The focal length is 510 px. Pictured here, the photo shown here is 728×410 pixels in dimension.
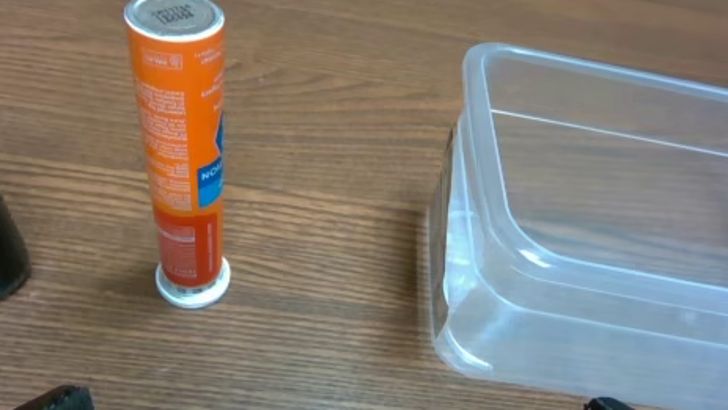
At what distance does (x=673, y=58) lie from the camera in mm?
514

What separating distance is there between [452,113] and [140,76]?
26.6 centimetres

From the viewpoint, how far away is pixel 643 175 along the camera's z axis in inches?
11.71

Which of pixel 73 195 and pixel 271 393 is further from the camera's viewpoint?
pixel 73 195

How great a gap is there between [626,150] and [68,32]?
36.7 cm

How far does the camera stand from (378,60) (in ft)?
1.33

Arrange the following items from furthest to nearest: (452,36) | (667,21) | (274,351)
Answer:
(667,21), (452,36), (274,351)

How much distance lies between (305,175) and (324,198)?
0.02 meters

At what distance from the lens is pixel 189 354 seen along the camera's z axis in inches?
8.48

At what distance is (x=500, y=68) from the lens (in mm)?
244

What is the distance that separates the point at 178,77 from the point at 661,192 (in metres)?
0.28

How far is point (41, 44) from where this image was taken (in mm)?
337

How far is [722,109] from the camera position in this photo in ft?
0.87

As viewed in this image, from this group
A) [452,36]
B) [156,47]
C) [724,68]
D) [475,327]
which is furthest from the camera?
[724,68]

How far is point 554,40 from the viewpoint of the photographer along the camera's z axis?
0.49 meters

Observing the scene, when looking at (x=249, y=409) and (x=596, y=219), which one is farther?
(x=596, y=219)

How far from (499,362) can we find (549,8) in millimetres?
429

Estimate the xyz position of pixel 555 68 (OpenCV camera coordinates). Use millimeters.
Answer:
(89, -63, 246)

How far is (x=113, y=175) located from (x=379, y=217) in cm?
15.0

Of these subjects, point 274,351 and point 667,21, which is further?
point 667,21

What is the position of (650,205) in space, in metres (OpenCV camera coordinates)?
(0.173, 0.000, 0.318)

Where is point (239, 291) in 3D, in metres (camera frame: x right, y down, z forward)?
(-0.060, 0.042, 0.242)

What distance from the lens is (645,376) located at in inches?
8.84
